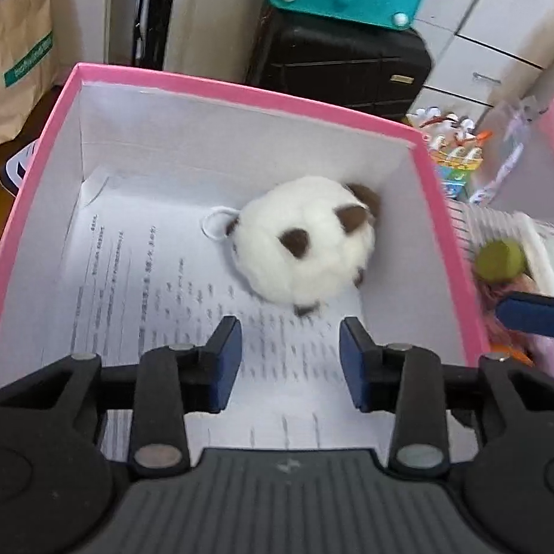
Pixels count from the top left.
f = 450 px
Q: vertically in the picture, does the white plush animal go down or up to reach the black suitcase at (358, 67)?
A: up
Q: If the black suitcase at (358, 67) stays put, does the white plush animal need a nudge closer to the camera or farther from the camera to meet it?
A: farther
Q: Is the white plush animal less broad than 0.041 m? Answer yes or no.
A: no
